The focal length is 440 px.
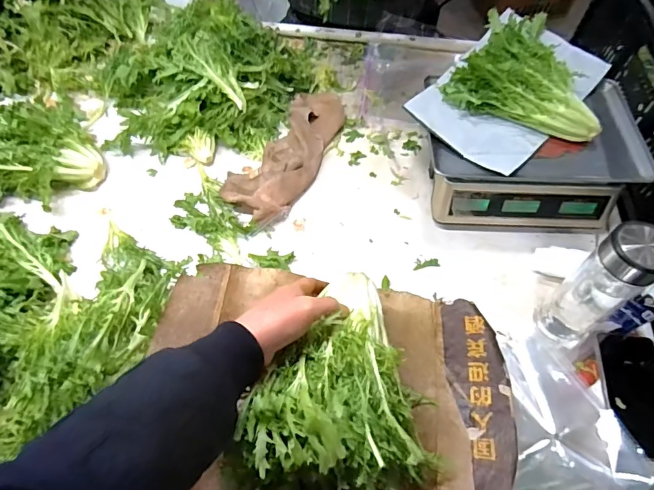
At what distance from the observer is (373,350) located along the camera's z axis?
1.354 ft

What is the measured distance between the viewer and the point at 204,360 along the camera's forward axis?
1.138 feet

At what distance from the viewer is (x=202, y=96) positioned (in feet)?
2.589

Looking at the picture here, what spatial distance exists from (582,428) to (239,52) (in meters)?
0.808

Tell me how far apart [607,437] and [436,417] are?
23.5 cm

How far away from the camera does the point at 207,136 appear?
0.805 metres

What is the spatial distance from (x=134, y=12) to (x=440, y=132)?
0.772 m

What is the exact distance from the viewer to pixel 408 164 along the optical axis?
82.5cm

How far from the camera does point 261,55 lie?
2.862 ft

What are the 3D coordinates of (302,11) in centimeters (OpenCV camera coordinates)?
(-5.7, -54.0, 103.0)

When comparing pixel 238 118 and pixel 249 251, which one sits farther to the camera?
pixel 238 118

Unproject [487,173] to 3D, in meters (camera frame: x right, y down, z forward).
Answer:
(0.241, -0.107, 0.668)

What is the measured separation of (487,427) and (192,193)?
594 millimetres

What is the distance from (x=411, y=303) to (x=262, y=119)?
0.502 m

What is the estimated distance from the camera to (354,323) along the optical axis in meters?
0.431

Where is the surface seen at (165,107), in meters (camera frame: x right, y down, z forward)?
(-0.296, -0.252, 0.803)

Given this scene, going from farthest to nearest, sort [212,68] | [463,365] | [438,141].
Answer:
[212,68] → [438,141] → [463,365]

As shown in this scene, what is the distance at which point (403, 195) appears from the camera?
789mm

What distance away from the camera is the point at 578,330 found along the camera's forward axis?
61.2cm

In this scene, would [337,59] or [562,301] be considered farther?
[337,59]

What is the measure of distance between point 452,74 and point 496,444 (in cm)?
57.5

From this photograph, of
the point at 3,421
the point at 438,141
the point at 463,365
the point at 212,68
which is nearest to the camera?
the point at 463,365

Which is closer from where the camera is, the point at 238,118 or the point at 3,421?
the point at 3,421
